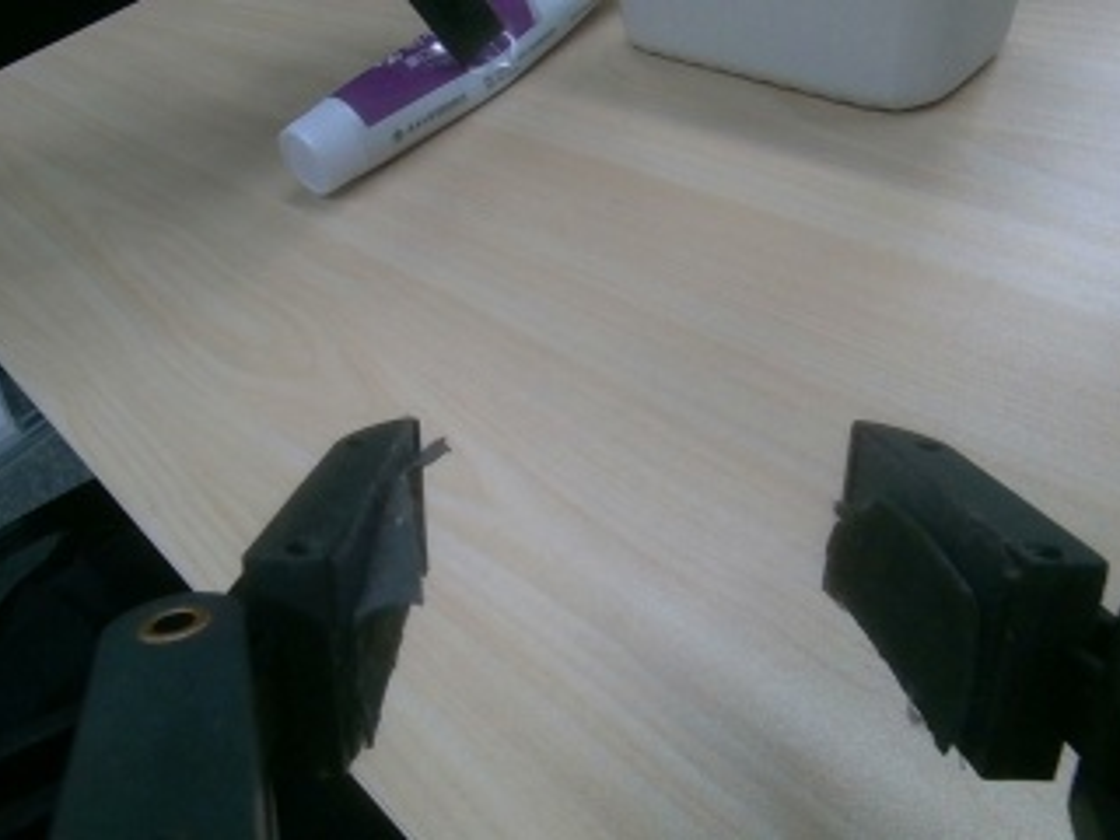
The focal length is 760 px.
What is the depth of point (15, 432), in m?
1.131
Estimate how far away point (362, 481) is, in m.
0.083
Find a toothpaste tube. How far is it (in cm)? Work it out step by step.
Pixel: (421, 89)
Edge pixels: (415, 43), (460, 114)
Size in the image = √((460 - 415)² + (114 - 43)²) = 84 px
Actual size ≈ 3.2 cm
Distance from the camera = focal length × actual size / size in the image = 760 × 3.2 / 84 = 29.0 cm
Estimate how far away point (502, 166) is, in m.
0.285
